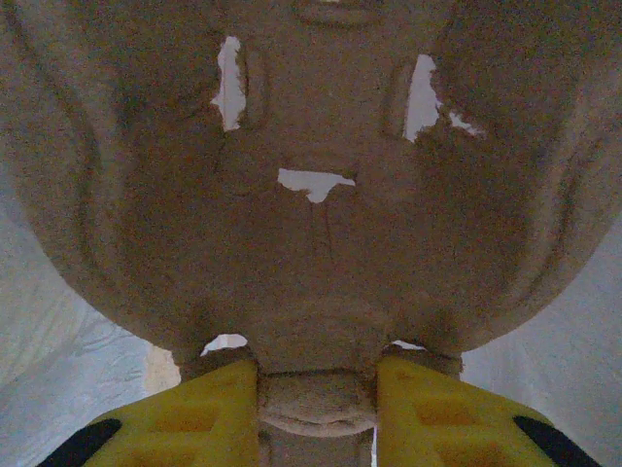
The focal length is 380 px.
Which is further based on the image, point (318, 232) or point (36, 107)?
point (318, 232)

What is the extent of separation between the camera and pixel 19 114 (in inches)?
2.39

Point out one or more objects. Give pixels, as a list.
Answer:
- brown pulp cup carrier (311, 195)

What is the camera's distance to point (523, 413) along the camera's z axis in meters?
0.06

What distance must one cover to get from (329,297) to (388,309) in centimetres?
1.4

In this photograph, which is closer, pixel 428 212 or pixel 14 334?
pixel 428 212

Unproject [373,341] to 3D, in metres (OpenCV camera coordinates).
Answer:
(0.014, 0.024, 0.086)

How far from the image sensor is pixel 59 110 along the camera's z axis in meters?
0.06

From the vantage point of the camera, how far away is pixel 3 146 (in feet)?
0.20

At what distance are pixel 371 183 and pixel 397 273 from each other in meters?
0.03

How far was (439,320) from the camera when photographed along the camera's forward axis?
8.9 centimetres

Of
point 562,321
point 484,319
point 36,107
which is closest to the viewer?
point 36,107

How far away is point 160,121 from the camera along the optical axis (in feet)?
0.26

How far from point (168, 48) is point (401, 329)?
0.08 meters

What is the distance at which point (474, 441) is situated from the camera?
0.06 m

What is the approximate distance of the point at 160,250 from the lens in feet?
0.28

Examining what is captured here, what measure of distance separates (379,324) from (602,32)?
0.07 m

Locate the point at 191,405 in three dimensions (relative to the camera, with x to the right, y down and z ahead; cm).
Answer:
(-2.3, 3.2, 7.1)
